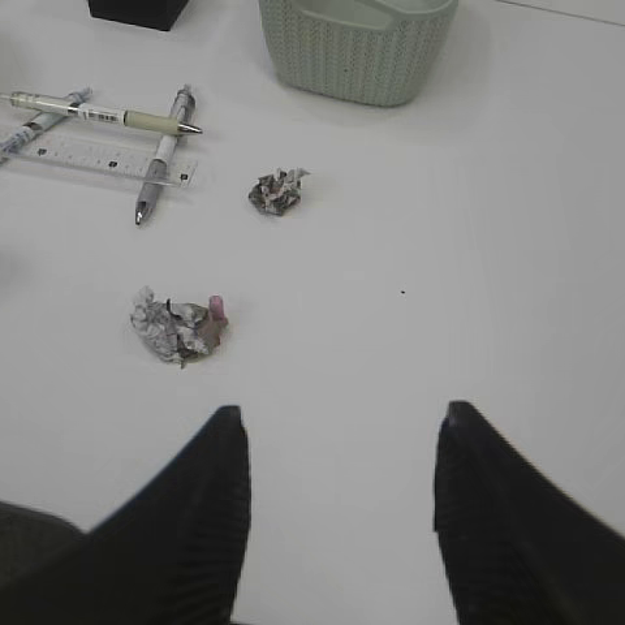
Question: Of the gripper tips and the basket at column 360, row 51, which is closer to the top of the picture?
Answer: The basket at column 360, row 51

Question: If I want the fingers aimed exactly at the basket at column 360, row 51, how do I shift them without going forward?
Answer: 2.3 cm right, 3.6 cm up

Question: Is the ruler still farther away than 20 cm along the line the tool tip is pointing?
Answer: Yep

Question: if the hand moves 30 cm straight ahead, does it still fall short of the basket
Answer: Yep

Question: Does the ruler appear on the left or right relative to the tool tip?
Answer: Left

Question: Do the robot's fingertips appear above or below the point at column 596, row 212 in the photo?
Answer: Below

